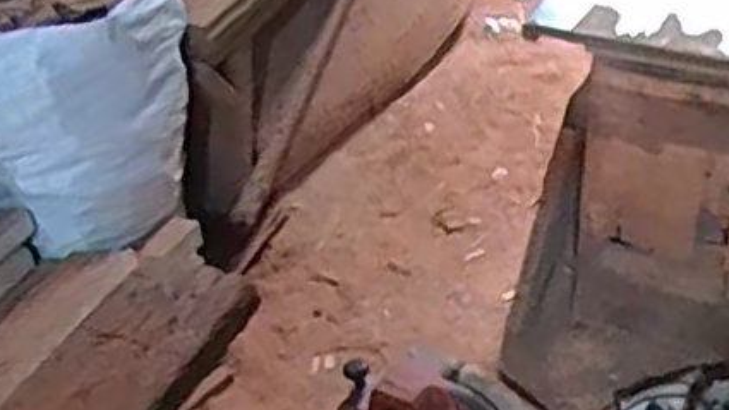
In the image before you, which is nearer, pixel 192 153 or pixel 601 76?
pixel 601 76

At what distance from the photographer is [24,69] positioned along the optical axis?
1.522m

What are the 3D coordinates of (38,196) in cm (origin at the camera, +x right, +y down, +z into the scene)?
(-54.5, -1.4, 172.7)

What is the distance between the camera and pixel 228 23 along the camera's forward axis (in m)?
1.853

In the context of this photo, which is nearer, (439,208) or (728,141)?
(728,141)

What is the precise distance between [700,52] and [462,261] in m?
0.920

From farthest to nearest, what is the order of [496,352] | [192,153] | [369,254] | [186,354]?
[369,254]
[496,352]
[192,153]
[186,354]

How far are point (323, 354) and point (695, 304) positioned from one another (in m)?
0.735

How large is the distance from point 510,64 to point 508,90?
0.761 ft

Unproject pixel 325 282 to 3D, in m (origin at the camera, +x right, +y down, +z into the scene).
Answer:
(-0.085, 0.166, 2.214)

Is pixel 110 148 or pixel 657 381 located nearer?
pixel 110 148

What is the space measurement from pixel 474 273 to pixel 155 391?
4.838 ft

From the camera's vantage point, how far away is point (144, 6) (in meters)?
1.635

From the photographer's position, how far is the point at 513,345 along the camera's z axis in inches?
78.34

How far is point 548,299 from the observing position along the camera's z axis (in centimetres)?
192.1

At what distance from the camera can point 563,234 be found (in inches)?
72.49

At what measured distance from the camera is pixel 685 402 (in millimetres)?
1809

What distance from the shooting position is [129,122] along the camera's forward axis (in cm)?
170.0

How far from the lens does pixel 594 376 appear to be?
6.462 ft

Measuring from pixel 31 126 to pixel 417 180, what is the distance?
1.159m

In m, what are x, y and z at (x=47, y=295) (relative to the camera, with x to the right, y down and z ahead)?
(-0.516, 0.148, 1.681)

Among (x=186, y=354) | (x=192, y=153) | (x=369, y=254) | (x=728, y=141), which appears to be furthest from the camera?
(x=369, y=254)

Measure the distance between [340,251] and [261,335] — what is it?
0.330m
